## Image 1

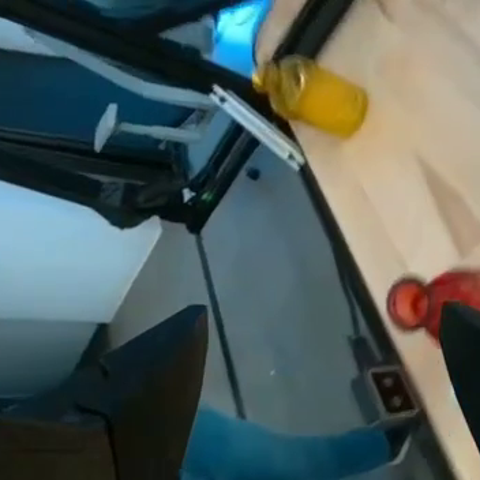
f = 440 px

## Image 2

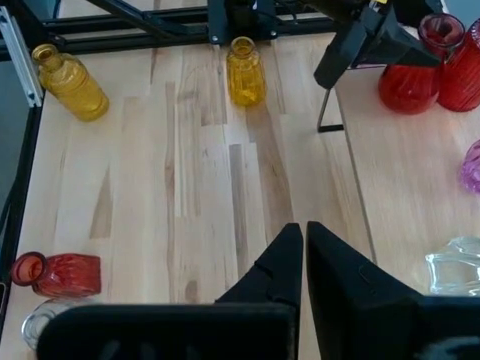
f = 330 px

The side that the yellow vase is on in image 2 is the left.
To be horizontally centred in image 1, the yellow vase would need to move left.
